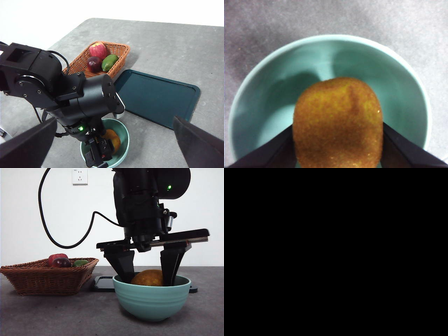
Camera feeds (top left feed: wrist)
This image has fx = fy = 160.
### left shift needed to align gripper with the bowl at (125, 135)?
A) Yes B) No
B) No

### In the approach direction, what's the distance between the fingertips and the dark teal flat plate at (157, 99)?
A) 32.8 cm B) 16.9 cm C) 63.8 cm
A) 32.8 cm

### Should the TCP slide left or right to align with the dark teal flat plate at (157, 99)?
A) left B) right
B) right

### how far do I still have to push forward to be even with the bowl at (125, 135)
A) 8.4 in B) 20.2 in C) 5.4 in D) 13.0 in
A) 8.4 in

